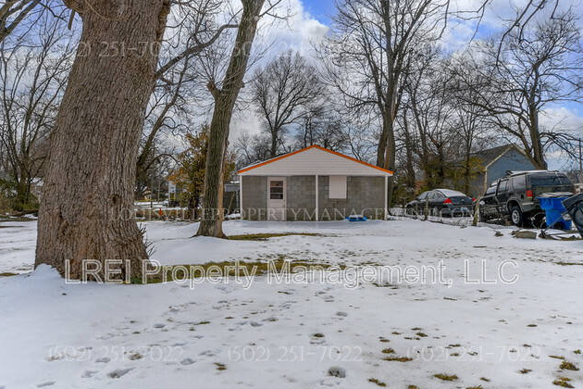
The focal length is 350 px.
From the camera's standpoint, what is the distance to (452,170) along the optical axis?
24.9 m

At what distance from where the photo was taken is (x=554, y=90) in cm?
1372

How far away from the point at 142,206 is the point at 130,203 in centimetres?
3360

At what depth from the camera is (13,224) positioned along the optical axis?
15.5 meters

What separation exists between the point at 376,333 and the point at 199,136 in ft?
57.2

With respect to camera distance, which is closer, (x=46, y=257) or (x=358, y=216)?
(x=46, y=257)

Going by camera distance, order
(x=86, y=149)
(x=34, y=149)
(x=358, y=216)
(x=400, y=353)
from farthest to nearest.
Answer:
(x=34, y=149), (x=358, y=216), (x=86, y=149), (x=400, y=353)

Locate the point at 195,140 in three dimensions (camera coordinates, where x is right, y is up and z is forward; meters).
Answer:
(-4.99, 2.82, 18.33)

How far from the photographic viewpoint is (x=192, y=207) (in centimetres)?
1879

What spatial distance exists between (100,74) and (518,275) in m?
5.82

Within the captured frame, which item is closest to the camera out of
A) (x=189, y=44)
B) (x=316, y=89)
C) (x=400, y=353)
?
(x=400, y=353)

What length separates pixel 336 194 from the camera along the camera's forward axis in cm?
1753

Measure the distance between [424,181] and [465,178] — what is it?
290cm

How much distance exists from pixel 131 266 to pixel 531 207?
12064mm

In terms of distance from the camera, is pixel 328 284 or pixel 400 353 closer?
pixel 400 353

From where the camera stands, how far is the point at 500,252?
7410mm

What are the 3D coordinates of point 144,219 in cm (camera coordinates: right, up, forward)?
(-814, -136, 1953)

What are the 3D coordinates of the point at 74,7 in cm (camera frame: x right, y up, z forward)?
(-246, 211, 397)

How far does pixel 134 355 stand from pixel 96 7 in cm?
370

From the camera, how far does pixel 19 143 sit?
977 inches

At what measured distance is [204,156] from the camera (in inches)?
709

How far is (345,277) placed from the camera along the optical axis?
4746 mm
